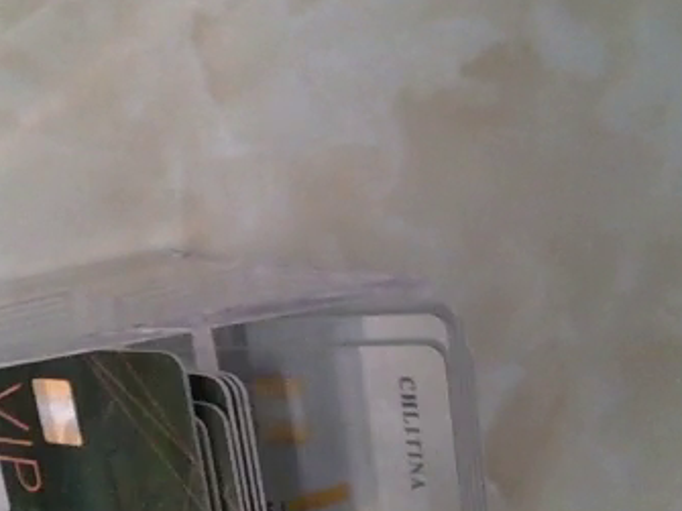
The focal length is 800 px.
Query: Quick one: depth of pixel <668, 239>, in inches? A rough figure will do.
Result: Close to 9 in.
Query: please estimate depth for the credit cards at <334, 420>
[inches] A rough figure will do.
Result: 5 in, roughly.
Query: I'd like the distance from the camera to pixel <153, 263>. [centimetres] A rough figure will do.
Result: About 17 cm from the camera.
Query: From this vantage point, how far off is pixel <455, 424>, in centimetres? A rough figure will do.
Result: Around 12 cm.
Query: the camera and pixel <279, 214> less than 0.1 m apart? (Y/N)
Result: N
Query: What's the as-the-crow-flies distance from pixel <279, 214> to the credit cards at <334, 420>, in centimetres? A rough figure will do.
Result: Roughly 7 cm in a straight line.
